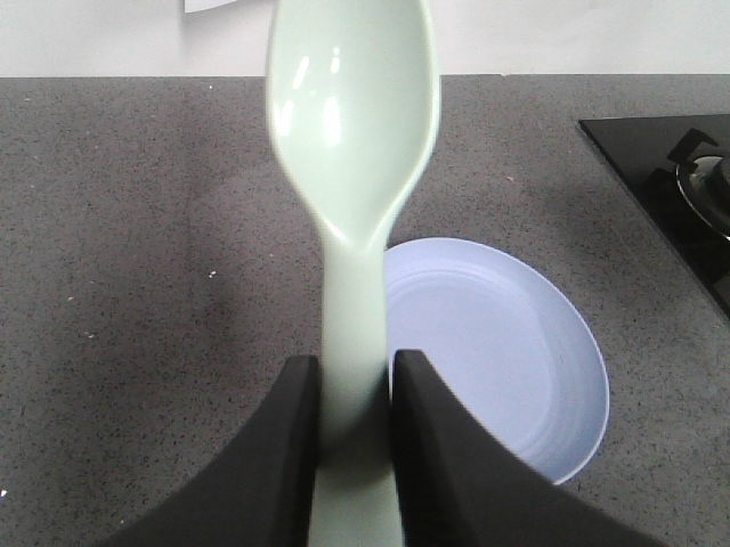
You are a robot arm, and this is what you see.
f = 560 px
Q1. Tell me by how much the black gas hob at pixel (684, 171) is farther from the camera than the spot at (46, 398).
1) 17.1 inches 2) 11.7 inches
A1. 2)

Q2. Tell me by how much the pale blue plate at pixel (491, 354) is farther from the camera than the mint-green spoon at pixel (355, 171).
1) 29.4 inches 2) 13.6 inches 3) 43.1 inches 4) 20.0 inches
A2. 2)

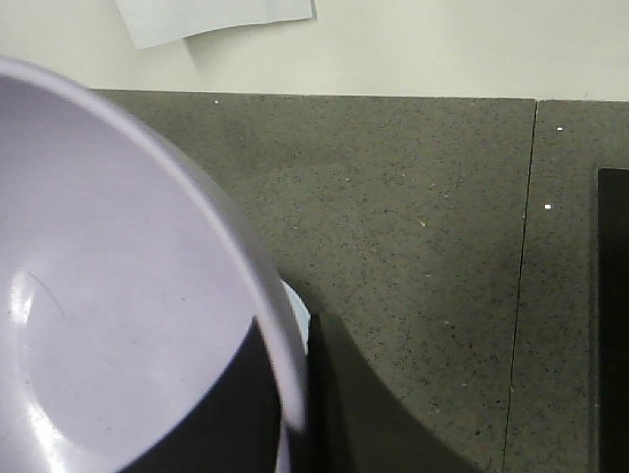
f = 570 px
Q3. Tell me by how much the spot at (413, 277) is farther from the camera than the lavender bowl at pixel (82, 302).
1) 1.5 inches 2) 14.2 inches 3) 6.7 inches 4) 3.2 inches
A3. 2)

